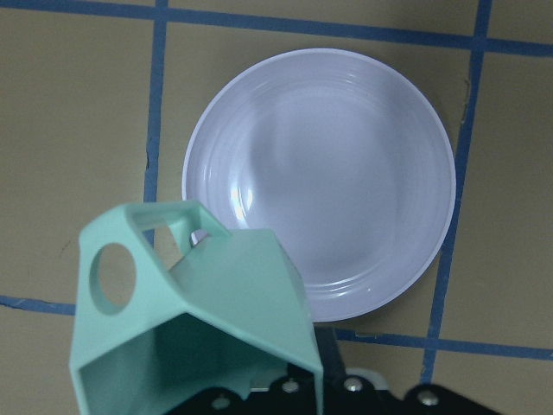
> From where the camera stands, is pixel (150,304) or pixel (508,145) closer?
That would be pixel (150,304).
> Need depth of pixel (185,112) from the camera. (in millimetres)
Roughly 309 millimeters from the viewpoint.
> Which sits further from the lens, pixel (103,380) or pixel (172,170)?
It would be pixel (172,170).
